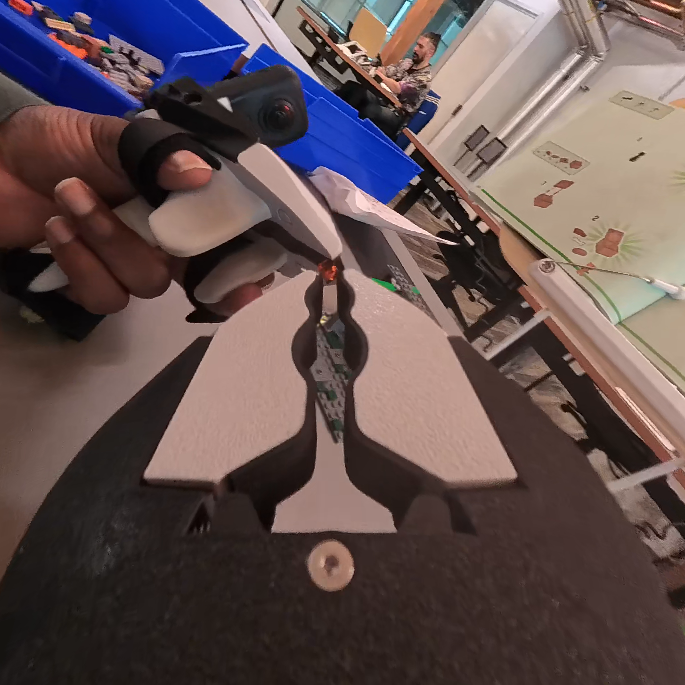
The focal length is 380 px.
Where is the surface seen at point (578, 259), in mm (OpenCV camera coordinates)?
(194, -71, 313)

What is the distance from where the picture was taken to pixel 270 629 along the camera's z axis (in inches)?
1.89

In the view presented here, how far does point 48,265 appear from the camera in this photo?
0.530 feet

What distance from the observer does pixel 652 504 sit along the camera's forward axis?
2827 mm

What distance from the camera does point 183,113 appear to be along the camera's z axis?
0.147 meters

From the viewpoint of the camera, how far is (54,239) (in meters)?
0.150

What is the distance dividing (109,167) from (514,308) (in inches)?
81.85

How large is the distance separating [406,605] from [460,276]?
238.6cm

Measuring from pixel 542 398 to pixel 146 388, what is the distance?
340.5 centimetres

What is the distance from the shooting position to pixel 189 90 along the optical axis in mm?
146

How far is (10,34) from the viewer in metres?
0.251

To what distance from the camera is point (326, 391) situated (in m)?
0.306

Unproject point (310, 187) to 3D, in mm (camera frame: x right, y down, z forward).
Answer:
(-51, -250, 576)

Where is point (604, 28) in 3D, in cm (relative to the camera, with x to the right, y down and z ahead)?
(269.3, -323.9, 362.1)

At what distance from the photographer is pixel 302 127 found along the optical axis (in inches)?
9.26

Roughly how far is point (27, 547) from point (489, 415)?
3.10 inches

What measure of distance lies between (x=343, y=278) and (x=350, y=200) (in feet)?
1.302

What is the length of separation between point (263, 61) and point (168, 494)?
732 mm
